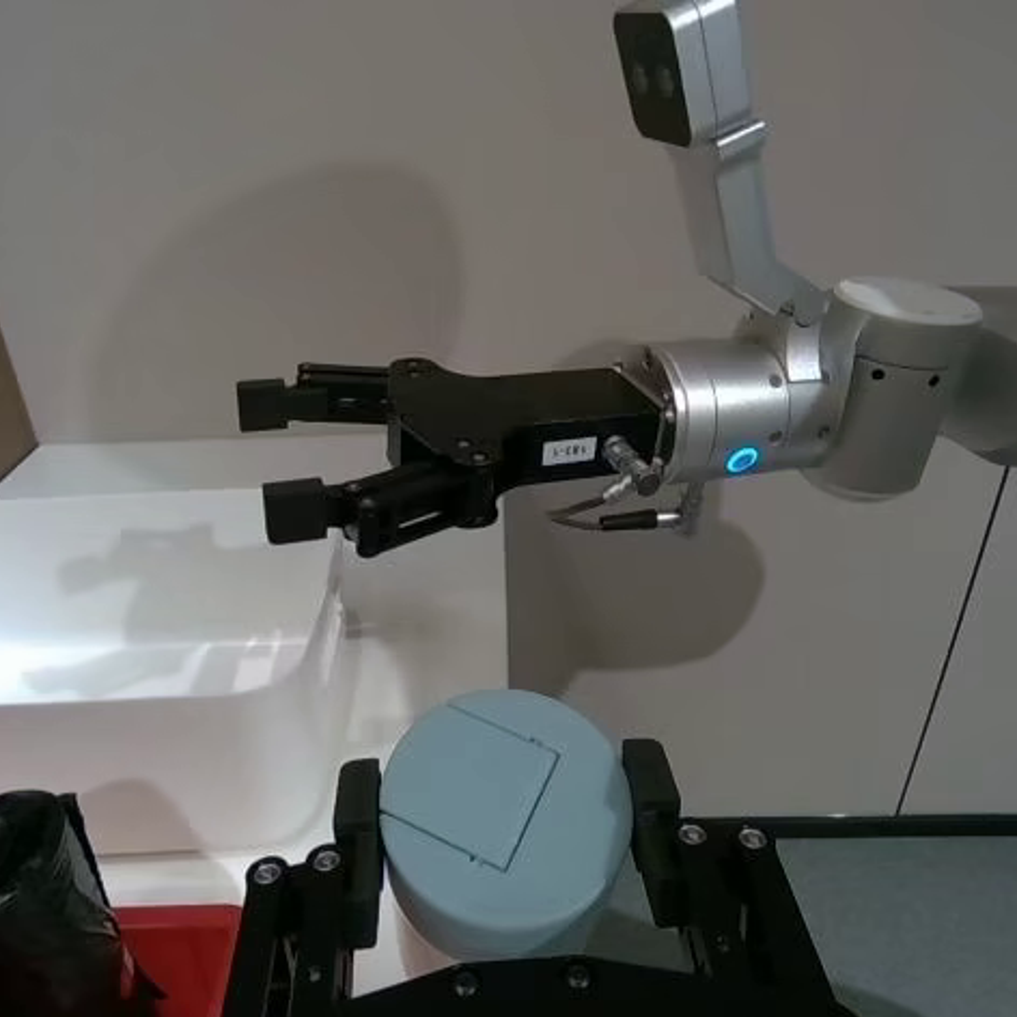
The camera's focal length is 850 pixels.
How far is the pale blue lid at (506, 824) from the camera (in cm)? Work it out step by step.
Real size: about 4.8 cm
Endpoints: (382, 824), (630, 824)
Apparent size = 630 - 382 = 248 px
Depth = focal length * real size / apparent size = 850 * 4.8 / 248 = 16.5 cm
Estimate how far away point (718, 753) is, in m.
1.083
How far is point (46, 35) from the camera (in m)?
0.681
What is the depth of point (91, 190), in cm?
74.1
